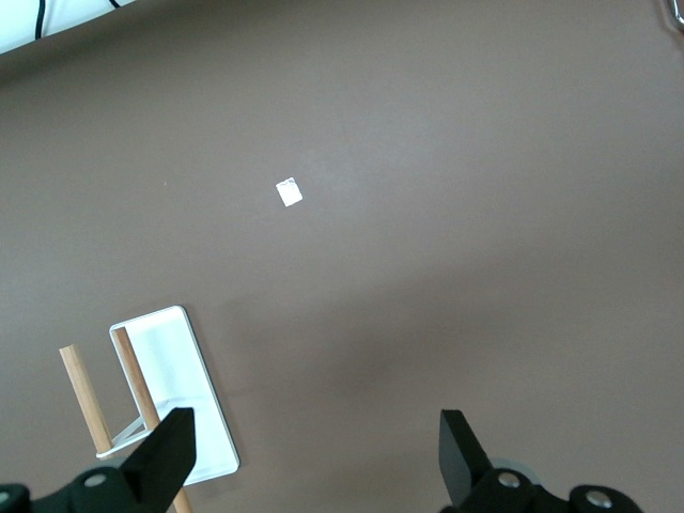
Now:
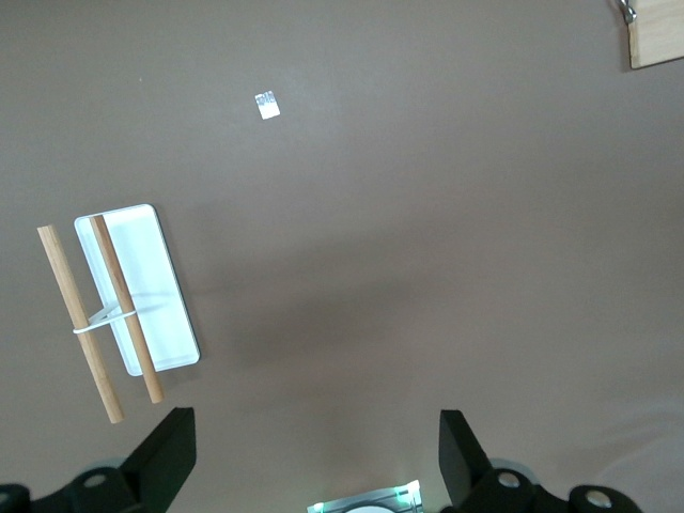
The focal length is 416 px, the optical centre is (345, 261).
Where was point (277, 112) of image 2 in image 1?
[300, 198]
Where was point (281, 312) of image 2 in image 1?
[323, 410]
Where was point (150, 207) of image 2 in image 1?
[179, 308]
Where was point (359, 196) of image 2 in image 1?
[396, 275]
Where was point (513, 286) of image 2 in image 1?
[596, 364]
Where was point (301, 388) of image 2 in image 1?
[353, 497]
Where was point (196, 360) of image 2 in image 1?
[235, 469]
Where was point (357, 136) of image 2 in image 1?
[387, 211]
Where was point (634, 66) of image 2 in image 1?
out of view
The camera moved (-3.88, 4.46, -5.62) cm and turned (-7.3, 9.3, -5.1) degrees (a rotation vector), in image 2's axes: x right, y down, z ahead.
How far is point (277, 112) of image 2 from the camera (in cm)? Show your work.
Match in image 1: (300, 198)
Lens distortion: small
With the camera's turn undone = (300, 198) rotated by (7.3, -9.3, 5.1) degrees = (236, 132)
Parallax in x = 236 - 277 = -41 px
Pixels from centre = 236 - 345 = -109 px
Depth = (focal length × move right - pixels from centre × move ahead) / parallax = (416 × (-3.88) - (-109) × (-5.62)) / (-41) = (-1614.08 - 612.58) / (-41) = -2226.66 / (-41) = 54.3 cm
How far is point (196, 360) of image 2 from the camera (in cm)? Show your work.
Match in image 1: (235, 469)
Lens distortion: small
With the camera's turn undone = (235, 469) rotated by (7.3, -9.3, 5.1) degrees = (151, 403)
Parallax in x = 151 - 196 = -45 px
Pixels from centre = 151 - 345 = -194 px
Depth = (focal length × move right - pixels from centre × move ahead) / parallax = (416 × (-3.88) - (-194) × (-5.62)) / (-45) = (-1614.08 - 1090.28) / (-45) = -2704.36 / (-45) = 60.1 cm
